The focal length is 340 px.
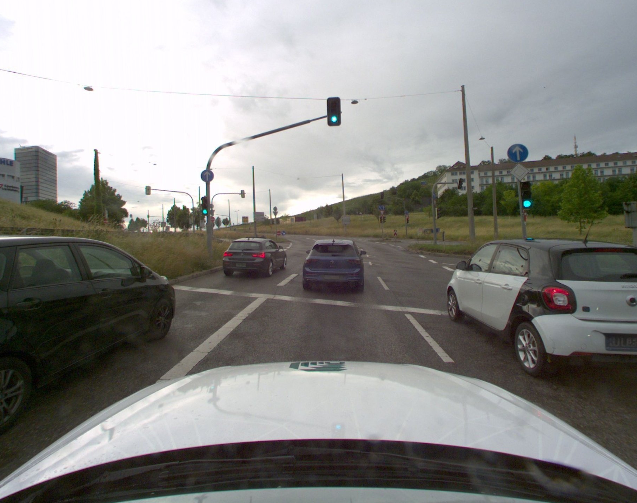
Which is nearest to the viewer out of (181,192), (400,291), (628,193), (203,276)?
(400,291)

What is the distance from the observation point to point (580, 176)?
35637mm

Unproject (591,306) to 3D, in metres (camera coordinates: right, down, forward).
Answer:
(2.75, 0.54, 3.53)

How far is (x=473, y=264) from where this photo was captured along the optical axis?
220 inches

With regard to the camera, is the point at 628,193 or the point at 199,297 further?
the point at 628,193

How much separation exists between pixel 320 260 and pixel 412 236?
43.4 metres

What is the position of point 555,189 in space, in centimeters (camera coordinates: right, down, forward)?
(5253, -1374, 7588)

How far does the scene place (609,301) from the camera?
3502mm

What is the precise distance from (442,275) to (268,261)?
678 centimetres

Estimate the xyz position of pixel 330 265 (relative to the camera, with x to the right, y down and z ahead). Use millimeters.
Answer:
(304, 365, 9077)

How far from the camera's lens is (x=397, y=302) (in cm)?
802

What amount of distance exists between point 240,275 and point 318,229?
65.4 metres

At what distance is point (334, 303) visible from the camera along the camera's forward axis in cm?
830

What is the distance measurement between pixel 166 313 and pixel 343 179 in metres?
62.1

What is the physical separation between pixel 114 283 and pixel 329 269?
5.61 m

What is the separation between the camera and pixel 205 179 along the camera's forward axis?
603 inches

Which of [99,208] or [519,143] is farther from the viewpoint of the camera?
[99,208]

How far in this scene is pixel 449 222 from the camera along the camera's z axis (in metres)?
68.3

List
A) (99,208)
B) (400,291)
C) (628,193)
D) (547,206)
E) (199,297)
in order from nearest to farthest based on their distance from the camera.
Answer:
(199,297)
(400,291)
(99,208)
(547,206)
(628,193)

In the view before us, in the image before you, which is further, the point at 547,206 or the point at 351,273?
the point at 547,206

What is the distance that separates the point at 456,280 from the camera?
6202mm

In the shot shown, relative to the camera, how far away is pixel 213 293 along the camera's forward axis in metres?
9.06

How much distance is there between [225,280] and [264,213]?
46.0 metres
